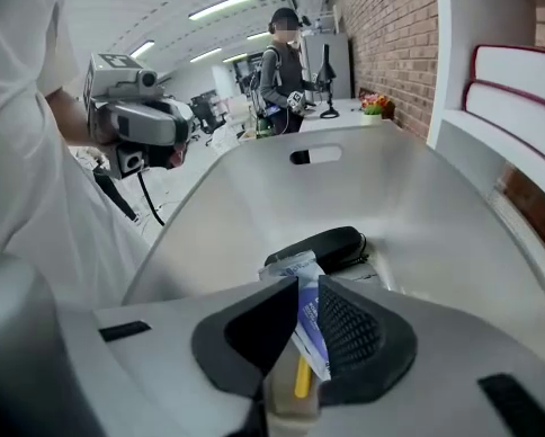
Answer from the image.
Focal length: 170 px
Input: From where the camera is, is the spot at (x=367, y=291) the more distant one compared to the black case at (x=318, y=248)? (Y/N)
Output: N
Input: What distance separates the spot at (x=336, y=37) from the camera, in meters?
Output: 1.195 m
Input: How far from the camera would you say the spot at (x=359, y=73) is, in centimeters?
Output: 125.6 cm
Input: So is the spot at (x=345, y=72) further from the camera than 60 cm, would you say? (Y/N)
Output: Y
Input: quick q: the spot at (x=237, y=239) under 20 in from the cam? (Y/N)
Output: Y
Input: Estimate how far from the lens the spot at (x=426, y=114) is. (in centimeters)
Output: 47.4 cm
